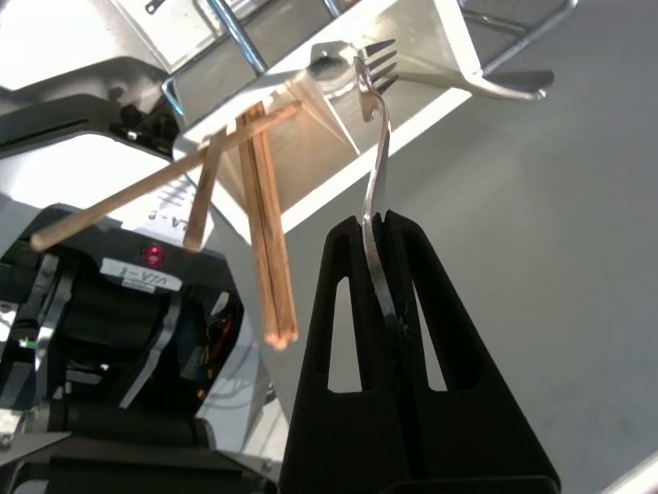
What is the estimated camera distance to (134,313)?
71.1 cm

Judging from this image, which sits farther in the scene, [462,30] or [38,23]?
[38,23]

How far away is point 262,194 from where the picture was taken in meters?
0.272

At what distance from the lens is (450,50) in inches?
10.58

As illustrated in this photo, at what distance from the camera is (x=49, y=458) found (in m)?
0.362

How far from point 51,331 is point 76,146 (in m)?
0.271

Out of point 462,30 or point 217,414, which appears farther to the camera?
point 217,414

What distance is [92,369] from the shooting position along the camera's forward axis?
73.0 cm

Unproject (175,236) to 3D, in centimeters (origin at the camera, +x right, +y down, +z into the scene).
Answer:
(-19.3, -1.3, 63.3)

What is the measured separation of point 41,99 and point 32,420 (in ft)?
1.580

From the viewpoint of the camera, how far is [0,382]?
2.228 feet

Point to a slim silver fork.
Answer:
(381, 158)

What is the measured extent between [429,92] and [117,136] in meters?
0.398

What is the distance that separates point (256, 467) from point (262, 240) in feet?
0.935

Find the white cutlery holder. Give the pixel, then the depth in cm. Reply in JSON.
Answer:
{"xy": [326, 132], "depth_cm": 30.1}

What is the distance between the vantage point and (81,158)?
21.52 inches

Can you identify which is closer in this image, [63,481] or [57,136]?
[63,481]

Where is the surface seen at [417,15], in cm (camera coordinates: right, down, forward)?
(4.6, -12.2, 26.8)

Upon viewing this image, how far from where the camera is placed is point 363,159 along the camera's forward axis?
0.286m
